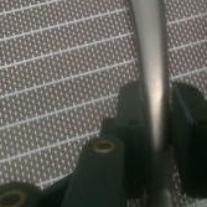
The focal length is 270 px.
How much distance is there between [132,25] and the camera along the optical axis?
0.110m

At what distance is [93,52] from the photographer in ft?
0.381

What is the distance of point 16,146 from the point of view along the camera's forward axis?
0.358 ft

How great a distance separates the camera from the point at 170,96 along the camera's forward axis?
0.309 feet

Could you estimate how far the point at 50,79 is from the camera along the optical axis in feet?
0.375

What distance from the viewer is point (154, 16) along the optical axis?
0.335 ft

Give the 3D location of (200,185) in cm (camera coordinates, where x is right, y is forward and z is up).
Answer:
(2.7, 7.5, -2.3)

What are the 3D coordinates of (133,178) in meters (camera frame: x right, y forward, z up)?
(0.009, 0.077, -0.021)

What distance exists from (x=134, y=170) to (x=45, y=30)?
2.94 inches

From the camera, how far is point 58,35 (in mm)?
118

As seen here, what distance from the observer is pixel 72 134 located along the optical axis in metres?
0.109

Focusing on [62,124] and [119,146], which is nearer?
[119,146]

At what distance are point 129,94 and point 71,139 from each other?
0.033 m

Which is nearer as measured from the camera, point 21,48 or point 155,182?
point 155,182

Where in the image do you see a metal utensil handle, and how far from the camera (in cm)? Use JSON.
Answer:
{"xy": [149, 32], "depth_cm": 10.2}

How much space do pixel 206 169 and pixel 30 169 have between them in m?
0.066

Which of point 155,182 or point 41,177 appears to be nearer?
point 155,182
